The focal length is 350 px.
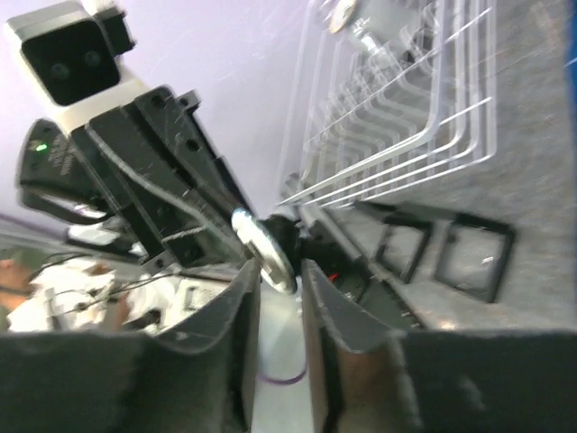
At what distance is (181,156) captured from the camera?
0.610ft

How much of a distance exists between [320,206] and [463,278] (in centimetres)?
33.1

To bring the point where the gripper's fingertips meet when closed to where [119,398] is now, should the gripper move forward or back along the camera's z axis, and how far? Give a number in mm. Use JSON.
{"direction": "back", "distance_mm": 107}

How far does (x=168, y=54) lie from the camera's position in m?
0.634

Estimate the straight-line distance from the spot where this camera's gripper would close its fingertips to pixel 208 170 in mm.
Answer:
70

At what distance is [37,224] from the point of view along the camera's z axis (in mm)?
718

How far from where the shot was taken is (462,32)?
417 millimetres

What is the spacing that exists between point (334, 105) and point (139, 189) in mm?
543

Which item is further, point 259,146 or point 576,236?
point 259,146

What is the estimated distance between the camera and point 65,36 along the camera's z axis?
178 millimetres

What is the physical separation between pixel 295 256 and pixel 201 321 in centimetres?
42.5

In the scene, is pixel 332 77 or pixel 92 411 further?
pixel 332 77

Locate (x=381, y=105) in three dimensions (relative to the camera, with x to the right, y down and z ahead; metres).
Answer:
(0.147, -0.172, 0.543)

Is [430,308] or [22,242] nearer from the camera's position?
[430,308]

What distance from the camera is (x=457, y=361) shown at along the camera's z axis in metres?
0.038

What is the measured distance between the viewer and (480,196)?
0.354 meters

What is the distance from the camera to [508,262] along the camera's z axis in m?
0.310

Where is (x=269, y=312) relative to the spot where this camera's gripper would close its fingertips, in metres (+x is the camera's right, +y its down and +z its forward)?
(-0.035, 0.178, 0.588)

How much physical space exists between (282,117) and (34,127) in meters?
0.539

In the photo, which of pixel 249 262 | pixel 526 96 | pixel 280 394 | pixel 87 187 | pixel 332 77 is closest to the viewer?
pixel 249 262

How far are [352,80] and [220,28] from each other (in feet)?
0.851

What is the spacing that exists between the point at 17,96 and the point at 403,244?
68.0 centimetres

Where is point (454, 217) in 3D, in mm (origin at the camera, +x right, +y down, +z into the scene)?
(134, 0, 281)

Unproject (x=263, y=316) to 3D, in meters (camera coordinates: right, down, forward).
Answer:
(-0.049, 0.211, 0.755)

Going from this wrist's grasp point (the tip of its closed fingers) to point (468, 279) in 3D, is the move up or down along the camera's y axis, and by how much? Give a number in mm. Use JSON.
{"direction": "down", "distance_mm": 39}

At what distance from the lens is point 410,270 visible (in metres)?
0.405

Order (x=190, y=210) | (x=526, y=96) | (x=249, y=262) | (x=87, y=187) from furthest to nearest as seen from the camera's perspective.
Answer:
(x=526, y=96), (x=87, y=187), (x=190, y=210), (x=249, y=262)
